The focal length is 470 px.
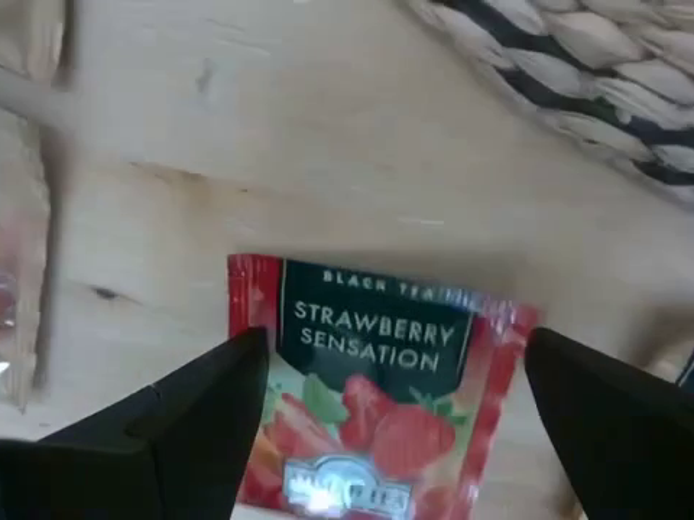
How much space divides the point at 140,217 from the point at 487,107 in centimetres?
6.7

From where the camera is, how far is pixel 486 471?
115 millimetres

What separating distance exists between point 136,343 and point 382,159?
67 millimetres

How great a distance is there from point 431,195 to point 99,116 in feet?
0.200

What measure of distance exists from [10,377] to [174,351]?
0.040 meters

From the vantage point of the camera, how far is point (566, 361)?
0.289ft

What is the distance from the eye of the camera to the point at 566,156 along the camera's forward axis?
0.267ft

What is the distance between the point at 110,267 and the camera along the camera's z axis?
0.096 m

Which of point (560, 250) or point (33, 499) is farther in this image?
point (560, 250)

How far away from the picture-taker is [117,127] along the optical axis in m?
0.084

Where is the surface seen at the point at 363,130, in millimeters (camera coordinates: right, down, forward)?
(3, -23, 82)

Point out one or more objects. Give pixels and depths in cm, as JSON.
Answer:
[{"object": "red sachet", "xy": [373, 397], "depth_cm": 10.3}]

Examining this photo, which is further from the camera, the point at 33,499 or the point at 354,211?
the point at 354,211

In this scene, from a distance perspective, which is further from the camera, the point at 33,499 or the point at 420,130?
the point at 420,130

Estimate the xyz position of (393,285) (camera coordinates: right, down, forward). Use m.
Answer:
(0.009, 0.005, 0.092)

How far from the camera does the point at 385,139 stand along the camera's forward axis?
8.2cm

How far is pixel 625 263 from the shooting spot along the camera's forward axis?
90 millimetres

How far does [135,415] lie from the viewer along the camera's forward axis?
0.065 metres
